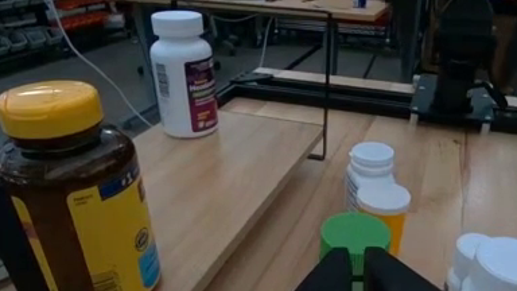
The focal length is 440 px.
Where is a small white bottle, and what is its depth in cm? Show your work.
Position in the image: (181, 51)
Edges: (177, 11), (189, 136)
Size in the image = √((189 − 177)² + (136 − 11)²) = 126 px
True size ≈ 13.1 cm
Distance from the camera = focal length × true size ÷ size in the image = 440 × 13.1 ÷ 126 = 45.7 cm
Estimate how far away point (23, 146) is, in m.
0.214
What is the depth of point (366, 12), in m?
1.786
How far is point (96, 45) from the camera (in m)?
3.740
